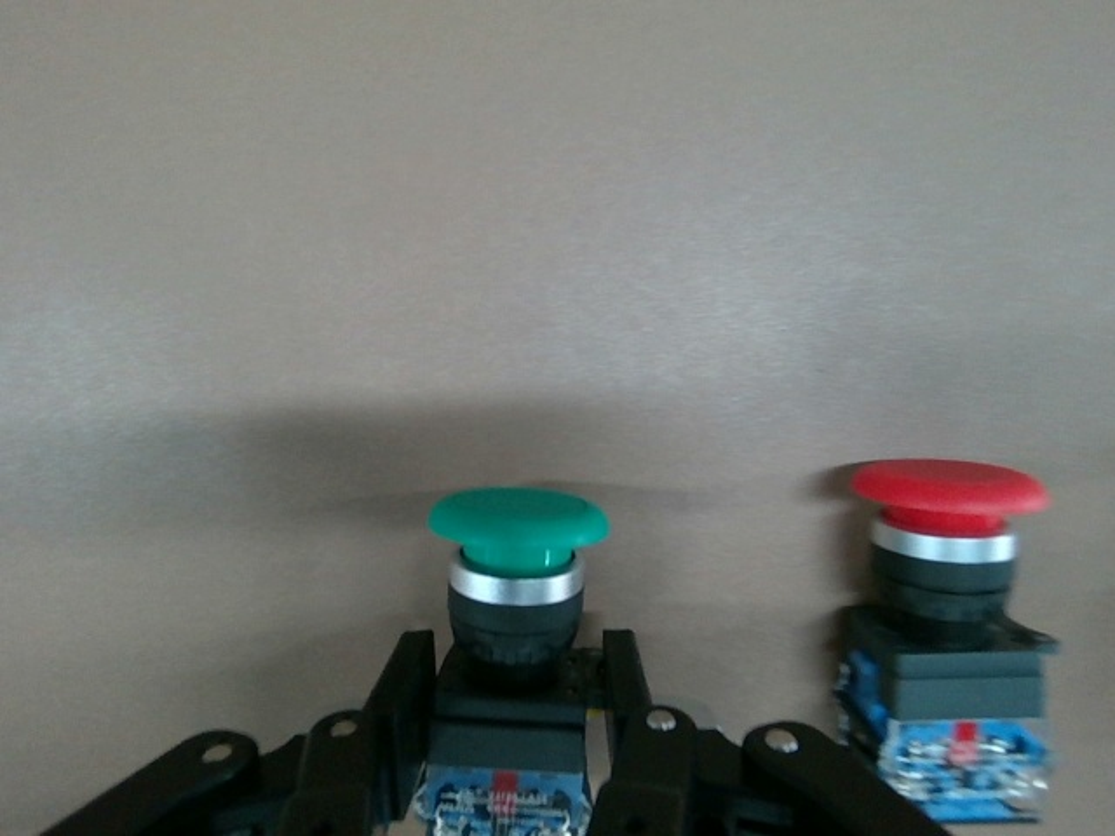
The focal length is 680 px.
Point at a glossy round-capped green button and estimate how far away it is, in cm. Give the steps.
Pixel: (520, 532)
Edges: (436, 532), (607, 532)
Size in pixels = 607 - 436 = 171 px
Physical size ≈ 3.5 cm
Depth = focal length · physical size / size in pixels = 680 · 3.5 / 171 = 13.9 cm
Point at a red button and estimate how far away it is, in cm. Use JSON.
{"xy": [943, 497], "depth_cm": 14.1}
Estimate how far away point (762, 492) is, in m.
0.169
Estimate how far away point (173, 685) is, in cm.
17.3
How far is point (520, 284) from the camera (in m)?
0.167
